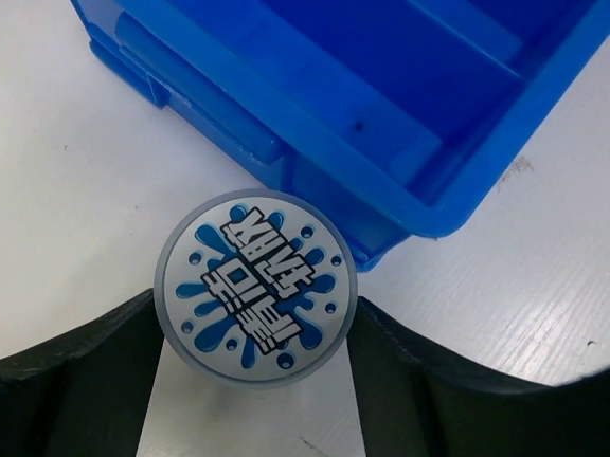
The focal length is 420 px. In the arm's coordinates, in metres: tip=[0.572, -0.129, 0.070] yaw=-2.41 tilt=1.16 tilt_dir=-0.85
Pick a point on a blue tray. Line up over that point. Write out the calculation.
Blue tray: at (384, 111)
Spot straight below the gripper: (254, 304)
Offset right in the image ≈ 0.066 m
Offset up in the image ≈ 0.110 m
Image right, in the arm's axes = (cos(yaw), sin(yaw)) = (cos(-2.41), sin(-2.41)) = (-0.744, -0.668)
Image up, in the arm's axes = (-sin(yaw), cos(yaw)) = (0.668, -0.744)
Move = offset right × image right + offset up × image up = 0.066 × (-0.744, -0.668) + 0.110 × (0.668, -0.744) = (0.024, -0.126) m
Target = tip + move = (0.572, -0.129) + (0.024, -0.126) = (0.596, -0.255) m
Distance to move = √(0.024² + (-0.126)²) = 0.128 m
Lined up to begin with (within 0.02 m)? 0.128 ≥ 0.02, so no
